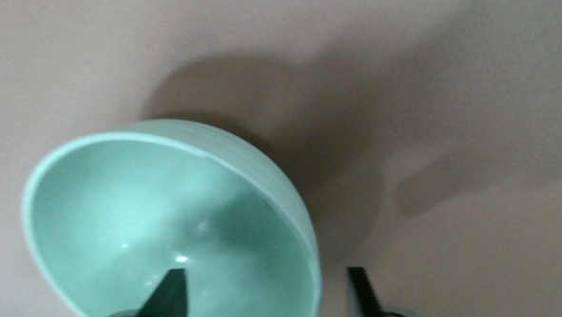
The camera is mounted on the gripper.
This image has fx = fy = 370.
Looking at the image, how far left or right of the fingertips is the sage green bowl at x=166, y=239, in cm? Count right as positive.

-6.0

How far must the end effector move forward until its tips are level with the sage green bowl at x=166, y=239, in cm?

4.6

